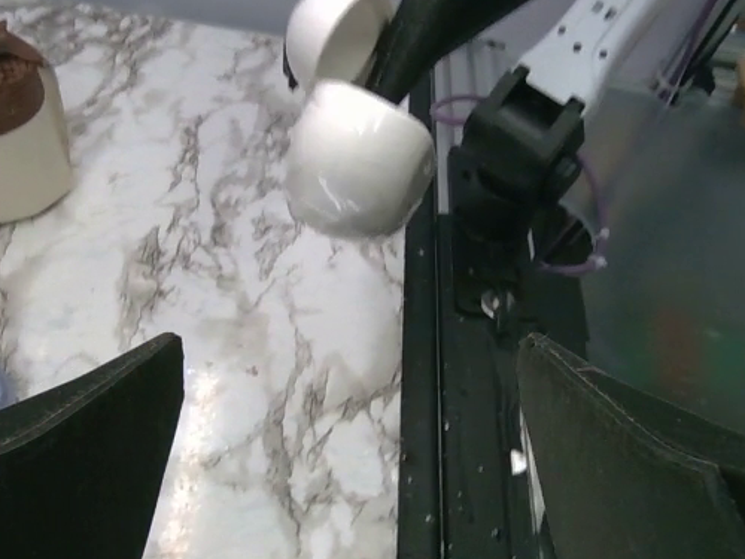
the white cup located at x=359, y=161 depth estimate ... 0.100 m
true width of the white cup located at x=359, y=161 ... 0.027 m
